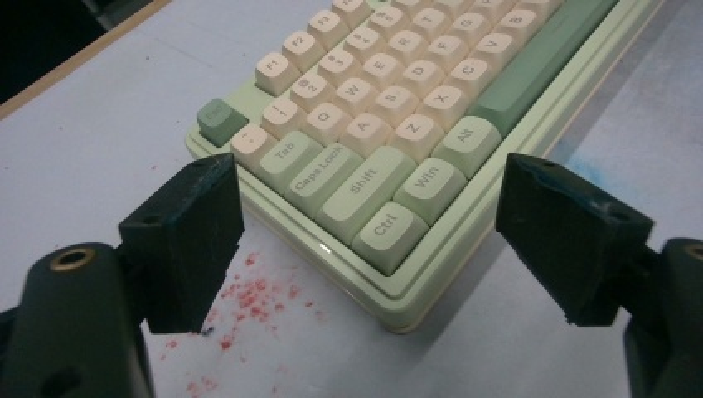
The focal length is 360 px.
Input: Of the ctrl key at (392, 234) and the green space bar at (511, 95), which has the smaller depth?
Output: The nearer to the camera, of the ctrl key at (392, 234) and the green space bar at (511, 95), is the ctrl key.
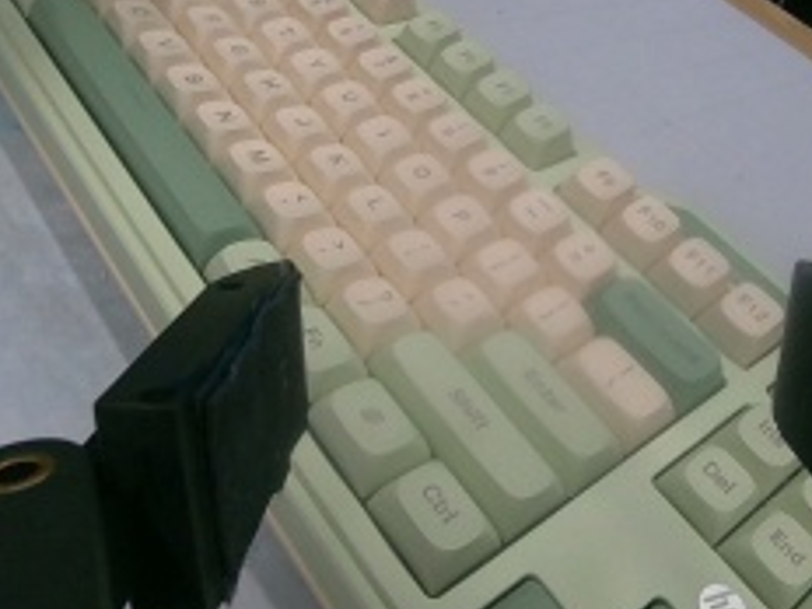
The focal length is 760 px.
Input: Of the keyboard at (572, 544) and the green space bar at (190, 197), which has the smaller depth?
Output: The nearer to the camera, of the keyboard at (572, 544) and the green space bar at (190, 197), is the keyboard.
